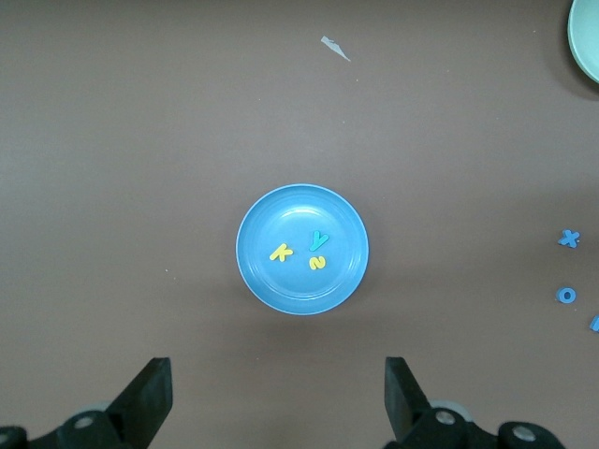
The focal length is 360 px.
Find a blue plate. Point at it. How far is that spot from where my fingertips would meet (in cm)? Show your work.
Where the fingertips would meet: at (279, 365), depth ≈ 16.4 cm
Blue plate: at (302, 238), depth ≈ 55.7 cm
Ahead = object depth - fingertip depth = 55.7 - 16.4 = 39.3 cm
Right of the fingertips ≈ 1.1 cm
Down from the fingertips ≈ -4.6 cm
Total distance = √(ahead² + right² + down²) = √(39.3² + 1.1² + (-4.6)²) = 39.6 cm
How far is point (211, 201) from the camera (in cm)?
56.4
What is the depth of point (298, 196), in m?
0.547
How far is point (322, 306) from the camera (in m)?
0.548
